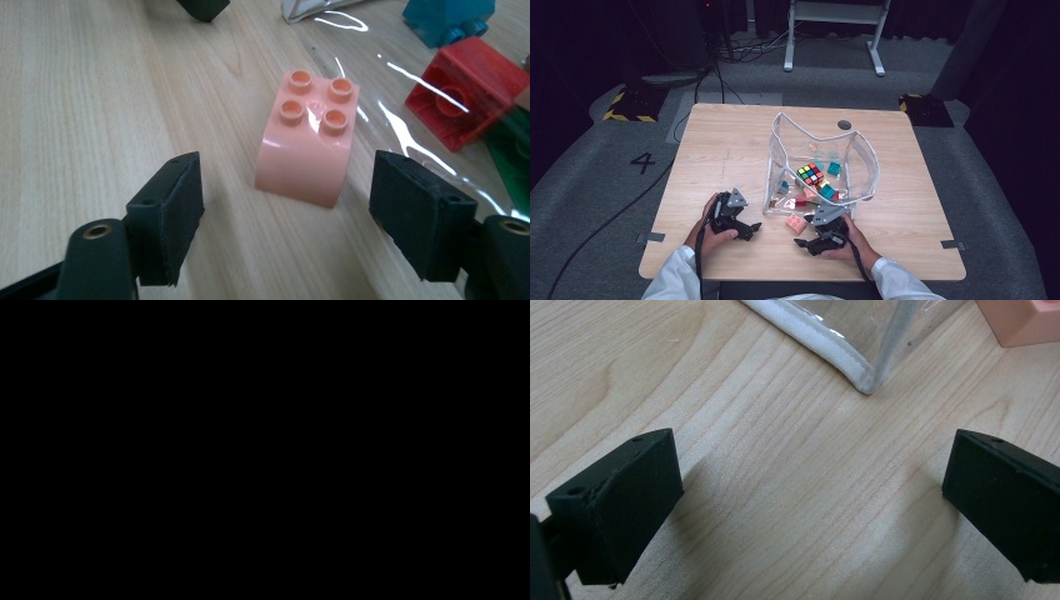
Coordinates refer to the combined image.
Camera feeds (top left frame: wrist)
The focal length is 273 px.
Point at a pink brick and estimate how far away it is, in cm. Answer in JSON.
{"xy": [309, 147], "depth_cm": 9.5}
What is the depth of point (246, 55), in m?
0.147
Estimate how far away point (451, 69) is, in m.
0.103
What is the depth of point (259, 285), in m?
0.091
